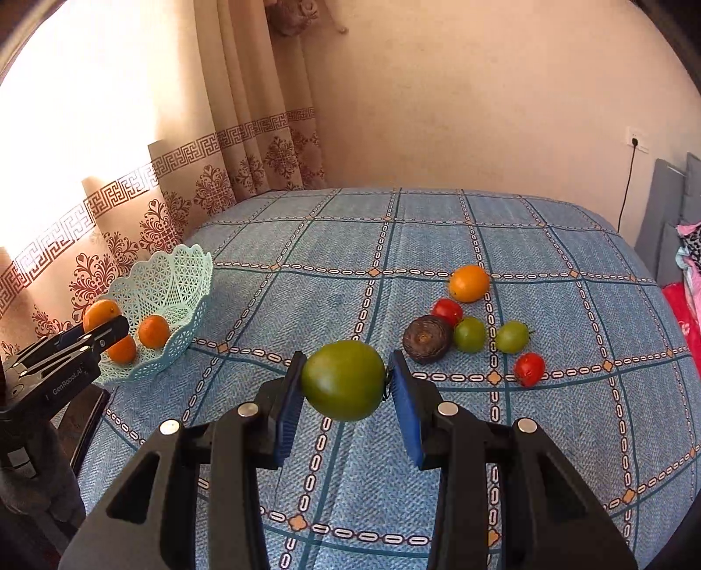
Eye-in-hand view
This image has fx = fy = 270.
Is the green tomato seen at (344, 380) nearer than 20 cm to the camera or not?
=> Yes
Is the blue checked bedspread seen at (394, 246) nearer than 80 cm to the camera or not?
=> Yes
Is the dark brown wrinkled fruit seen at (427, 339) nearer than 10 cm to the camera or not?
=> No
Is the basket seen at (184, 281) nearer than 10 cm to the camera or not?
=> No
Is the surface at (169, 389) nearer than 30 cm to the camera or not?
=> Yes
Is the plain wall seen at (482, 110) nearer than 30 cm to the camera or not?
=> No
